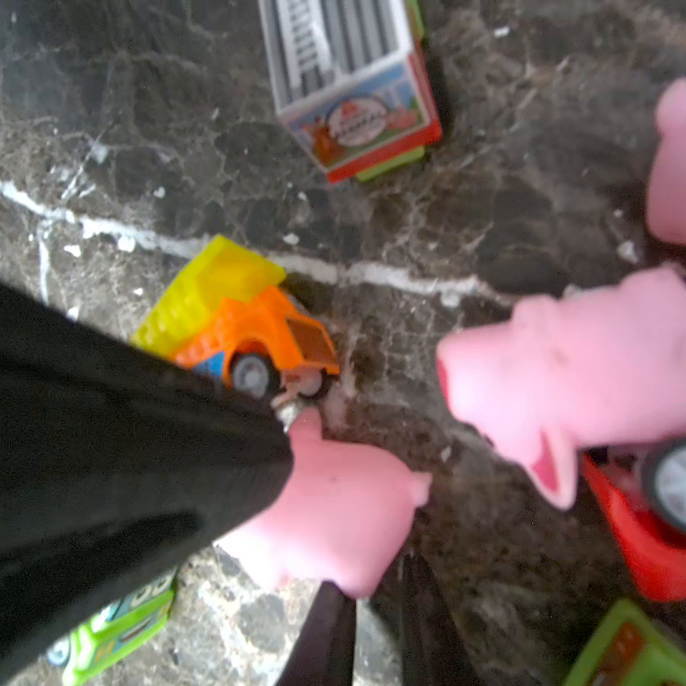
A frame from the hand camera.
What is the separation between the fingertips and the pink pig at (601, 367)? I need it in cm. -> about 6.9 cm
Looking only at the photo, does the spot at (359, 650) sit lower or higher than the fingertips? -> lower
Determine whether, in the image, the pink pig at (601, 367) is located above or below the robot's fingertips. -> above
